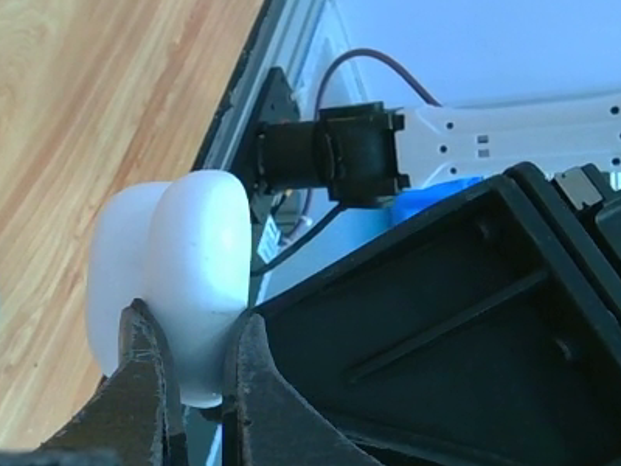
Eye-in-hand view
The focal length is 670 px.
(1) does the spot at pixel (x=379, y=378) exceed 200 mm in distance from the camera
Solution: no
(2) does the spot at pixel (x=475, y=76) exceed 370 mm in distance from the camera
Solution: yes
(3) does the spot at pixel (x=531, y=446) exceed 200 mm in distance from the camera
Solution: no
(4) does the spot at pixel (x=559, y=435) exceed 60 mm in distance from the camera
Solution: yes
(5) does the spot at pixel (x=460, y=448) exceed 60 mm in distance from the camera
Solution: yes
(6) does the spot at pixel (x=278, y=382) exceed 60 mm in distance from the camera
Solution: yes
